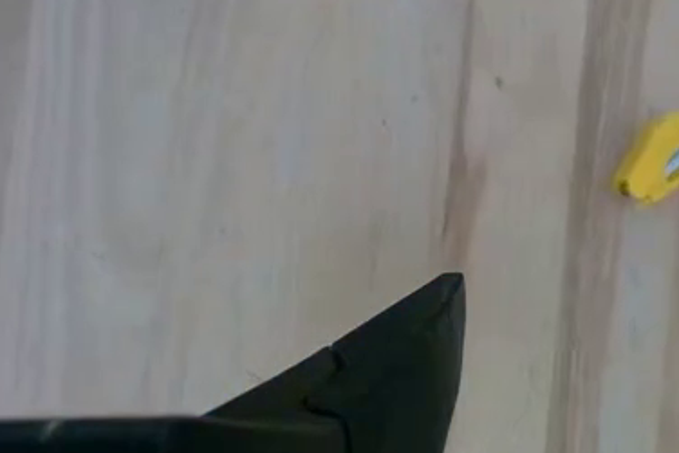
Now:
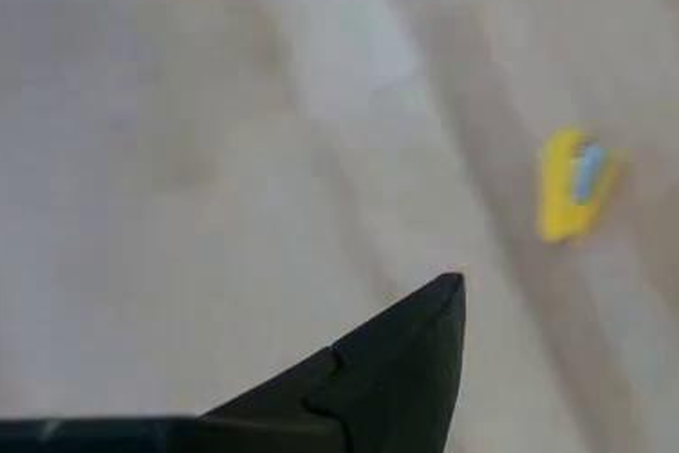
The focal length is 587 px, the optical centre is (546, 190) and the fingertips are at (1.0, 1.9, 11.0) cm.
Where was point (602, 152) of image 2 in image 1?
out of view
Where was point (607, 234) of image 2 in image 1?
[660, 211]
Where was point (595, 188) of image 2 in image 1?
out of view
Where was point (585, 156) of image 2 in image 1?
out of view
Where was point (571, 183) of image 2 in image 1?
[671, 158]
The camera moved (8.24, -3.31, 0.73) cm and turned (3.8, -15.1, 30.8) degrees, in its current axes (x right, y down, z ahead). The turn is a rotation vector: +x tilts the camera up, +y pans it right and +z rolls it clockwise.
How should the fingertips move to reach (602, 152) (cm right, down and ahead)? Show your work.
Same point in image 1: out of view, so can't triangulate
Estimated depth: about 19.9 cm
Right of the camera = (x - centre x) * depth / focal length = (602 - 546) * 19.9 / 587 = 1.9 cm
Down from the camera = (y - centre y) * depth / focal length = (152 - 190) * 19.9 / 587 = -1.3 cm
From the fingertips = (right, down, depth) - fingertips = (1.9, -1.3, 19.9) - (1.0, 1.9, 11.0) = (0.9, -3.2, 8.9) cm
Between the fingers? no
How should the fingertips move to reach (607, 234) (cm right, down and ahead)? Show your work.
Same point in image 1: (660, 211)
Lens distortion: small
With the camera's turn undone = (660, 211) rotated by (-3.8, 15.1, -30.8) degrees = (831, 142)
Shift in x = 831 - 607 = 224 px
Pixels from centre = 831 - 546 = 285 px
Depth = (focal length * move right - pixels from centre * move ahead) / shift = (587 * 8.24 - 285 * 0.73) / 224 = (4836.88 - 208.05) / 224 = 4628.83 / 224 = 20.7 cm
Right of the camera = (x - centre x) * depth / focal length = (607 - 546) * 20.7 / 587 = 2.2 cm
Down from the camera = (y - centre y) * depth / focal length = (234 - 190) * 20.7 / 587 = 1.6 cm
From the fingertips = (right, down, depth) - fingertips = (2.2, 1.6, 20.7) - (1.0, 1.9, 11.0) = (1.2, -0.3, 9.7) cm
Between the fingers? no
